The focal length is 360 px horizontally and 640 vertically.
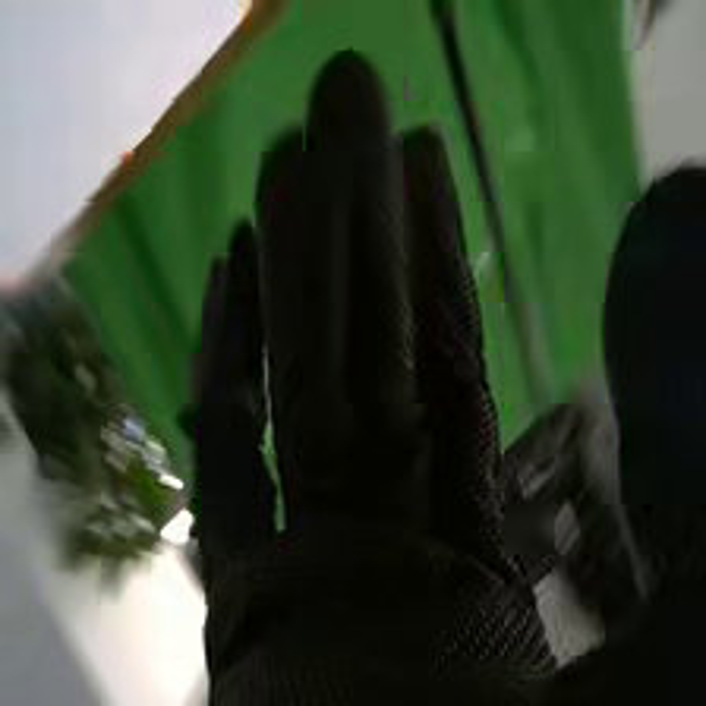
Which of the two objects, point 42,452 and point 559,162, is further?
point 42,452

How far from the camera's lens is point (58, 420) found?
256.2cm

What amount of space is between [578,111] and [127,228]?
5.241 ft

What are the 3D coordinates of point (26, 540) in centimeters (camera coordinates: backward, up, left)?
(-242.5, -73.4, 226.2)

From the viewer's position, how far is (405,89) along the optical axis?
1.251 m

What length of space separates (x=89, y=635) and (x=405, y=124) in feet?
9.917

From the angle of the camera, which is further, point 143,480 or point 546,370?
point 143,480

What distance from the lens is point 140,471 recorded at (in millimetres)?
2742

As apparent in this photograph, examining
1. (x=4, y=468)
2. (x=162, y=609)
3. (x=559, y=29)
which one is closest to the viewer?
(x=559, y=29)

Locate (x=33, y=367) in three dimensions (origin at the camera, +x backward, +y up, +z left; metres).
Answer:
(-2.489, -0.066, 2.281)

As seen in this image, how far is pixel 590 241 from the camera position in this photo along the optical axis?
127.4cm

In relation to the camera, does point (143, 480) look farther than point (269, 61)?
Yes

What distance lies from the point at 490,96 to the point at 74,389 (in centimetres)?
291.5

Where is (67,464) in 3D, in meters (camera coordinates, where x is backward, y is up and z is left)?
(-2.613, -0.477, 2.139)

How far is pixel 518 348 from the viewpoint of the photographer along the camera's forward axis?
1360 mm

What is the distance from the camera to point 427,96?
49.19 inches

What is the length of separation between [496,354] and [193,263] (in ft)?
3.768

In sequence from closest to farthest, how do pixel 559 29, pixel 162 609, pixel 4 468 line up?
pixel 559 29, pixel 4 468, pixel 162 609

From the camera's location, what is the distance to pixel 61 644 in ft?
8.189

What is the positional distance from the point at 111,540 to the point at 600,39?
3459 mm

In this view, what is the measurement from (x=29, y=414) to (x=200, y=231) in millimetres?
2217

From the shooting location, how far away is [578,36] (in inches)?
46.43

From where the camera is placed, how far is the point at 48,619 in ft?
8.083
